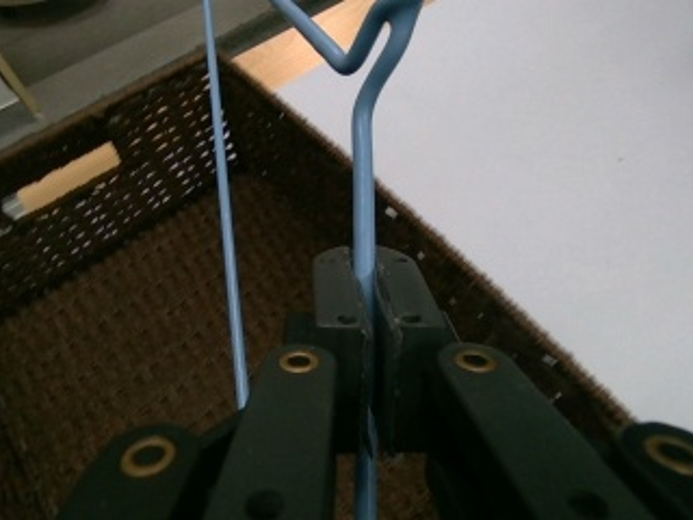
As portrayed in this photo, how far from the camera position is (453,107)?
459 millimetres

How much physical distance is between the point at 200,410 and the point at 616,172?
0.390 metres

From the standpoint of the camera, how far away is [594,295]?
0.360 meters

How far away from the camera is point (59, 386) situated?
12.31 inches

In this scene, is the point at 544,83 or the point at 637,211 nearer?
the point at 637,211

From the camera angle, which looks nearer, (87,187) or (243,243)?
(87,187)

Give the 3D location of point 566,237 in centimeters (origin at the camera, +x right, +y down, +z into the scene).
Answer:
(17.3, -1.8, 38.6)

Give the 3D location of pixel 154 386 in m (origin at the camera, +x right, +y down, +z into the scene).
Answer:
(-0.133, 0.088, 0.315)

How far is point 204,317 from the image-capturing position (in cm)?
34.1

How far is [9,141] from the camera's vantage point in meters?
1.218

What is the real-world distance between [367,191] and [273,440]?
0.061m

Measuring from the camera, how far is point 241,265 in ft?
1.182

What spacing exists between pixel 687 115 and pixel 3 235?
580 millimetres

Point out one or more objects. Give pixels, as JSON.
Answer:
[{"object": "blue hanger", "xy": [362, 185]}]

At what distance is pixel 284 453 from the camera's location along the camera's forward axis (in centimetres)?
5.3

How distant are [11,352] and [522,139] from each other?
455mm

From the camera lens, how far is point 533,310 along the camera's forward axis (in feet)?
1.158

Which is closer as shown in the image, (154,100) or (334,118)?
(154,100)
